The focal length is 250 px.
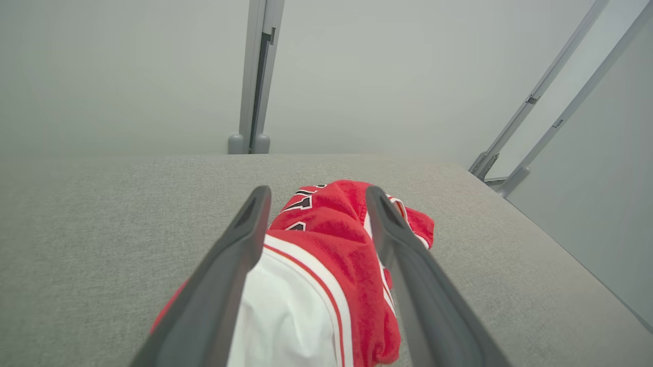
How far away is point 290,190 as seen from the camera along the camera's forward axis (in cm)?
32.7

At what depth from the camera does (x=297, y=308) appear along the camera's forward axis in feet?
0.474

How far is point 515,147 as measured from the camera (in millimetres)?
1169

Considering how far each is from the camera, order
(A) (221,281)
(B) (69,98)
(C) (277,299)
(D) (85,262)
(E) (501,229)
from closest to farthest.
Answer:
1. (A) (221,281)
2. (C) (277,299)
3. (D) (85,262)
4. (E) (501,229)
5. (B) (69,98)

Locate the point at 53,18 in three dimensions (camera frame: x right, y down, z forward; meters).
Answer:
(-0.449, -0.260, 0.378)

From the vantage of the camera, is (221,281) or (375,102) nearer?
(221,281)

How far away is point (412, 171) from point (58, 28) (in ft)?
2.191

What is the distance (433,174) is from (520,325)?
0.285 meters

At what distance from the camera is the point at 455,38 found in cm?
69.5

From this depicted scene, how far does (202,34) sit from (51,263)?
1.488 feet

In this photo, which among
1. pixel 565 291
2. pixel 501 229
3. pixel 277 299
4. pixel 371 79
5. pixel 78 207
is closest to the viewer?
pixel 277 299

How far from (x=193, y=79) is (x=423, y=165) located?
20.33 inches

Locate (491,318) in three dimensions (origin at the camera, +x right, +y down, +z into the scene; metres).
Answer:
(0.178, 0.153, 0.258)

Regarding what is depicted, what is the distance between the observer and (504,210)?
18.21 inches

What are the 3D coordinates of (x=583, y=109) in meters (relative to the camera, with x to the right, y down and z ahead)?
(1.102, -0.284, 1.006)

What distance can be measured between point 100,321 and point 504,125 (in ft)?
4.369

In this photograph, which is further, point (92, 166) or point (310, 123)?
point (310, 123)

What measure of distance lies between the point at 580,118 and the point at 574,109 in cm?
5.9

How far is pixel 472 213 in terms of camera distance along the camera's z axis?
411 millimetres

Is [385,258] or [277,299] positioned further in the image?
[277,299]

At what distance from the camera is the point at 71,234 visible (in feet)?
0.684

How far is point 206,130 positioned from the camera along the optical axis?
0.606 meters

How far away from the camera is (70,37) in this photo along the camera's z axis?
0.402 metres
